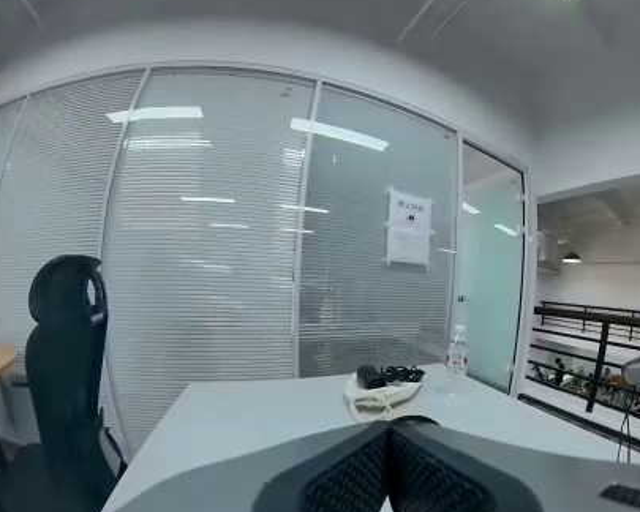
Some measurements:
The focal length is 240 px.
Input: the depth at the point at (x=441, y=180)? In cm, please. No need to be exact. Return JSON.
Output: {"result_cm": 157}
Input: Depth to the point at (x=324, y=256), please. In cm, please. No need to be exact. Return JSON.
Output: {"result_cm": 135}
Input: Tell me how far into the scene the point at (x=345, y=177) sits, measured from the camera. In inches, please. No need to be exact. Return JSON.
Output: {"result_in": 56}
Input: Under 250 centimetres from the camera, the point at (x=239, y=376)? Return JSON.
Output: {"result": true}
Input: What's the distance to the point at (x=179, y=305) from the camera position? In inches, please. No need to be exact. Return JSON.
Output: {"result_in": 47}
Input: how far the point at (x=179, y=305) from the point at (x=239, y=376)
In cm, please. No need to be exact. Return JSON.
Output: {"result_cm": 48}
